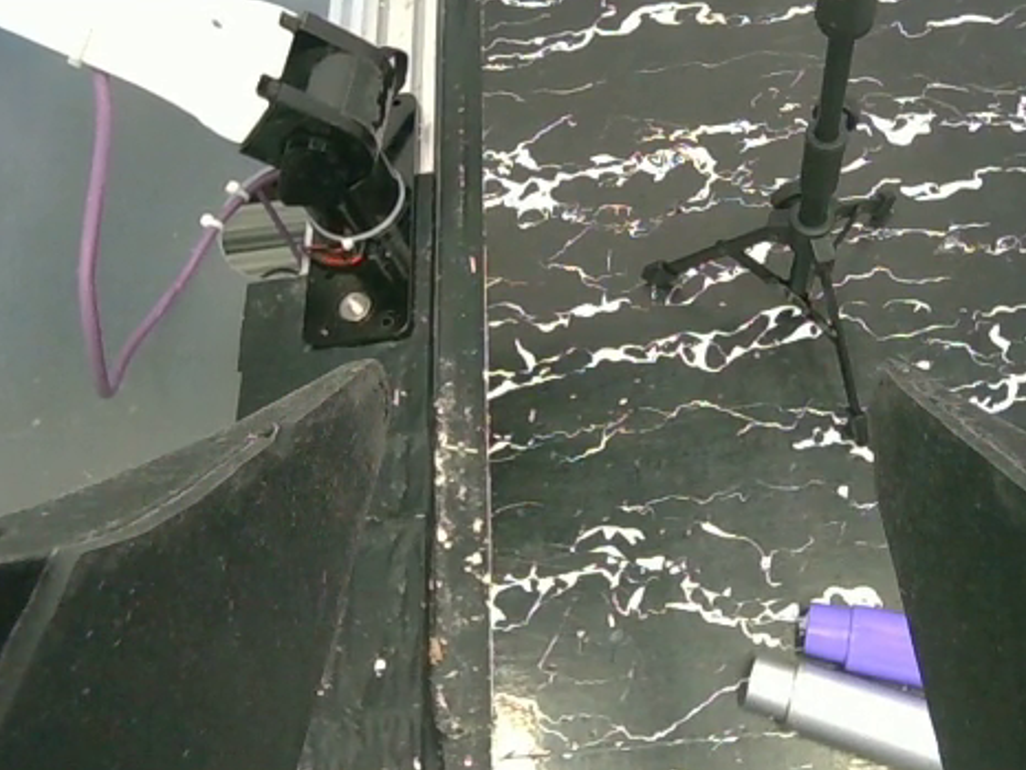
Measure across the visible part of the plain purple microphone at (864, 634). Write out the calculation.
Actual size ≈ 3.0 cm
Edges: (857, 673), (869, 608)
Size in pixels = sqrt((869 - 857)^2 + (673 - 608)^2) = 66 px
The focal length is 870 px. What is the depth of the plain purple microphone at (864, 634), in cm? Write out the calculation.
Depth = focal length * actual size / size in pixels = 870 * 3.0 / 66 = 39.5 cm
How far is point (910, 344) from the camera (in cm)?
51.0
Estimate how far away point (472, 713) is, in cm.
44.3
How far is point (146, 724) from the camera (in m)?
0.077
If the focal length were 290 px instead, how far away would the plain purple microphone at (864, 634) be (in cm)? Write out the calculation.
Depth = focal length * actual size / size in pixels = 290 * 3.0 / 66 = 13.2 cm
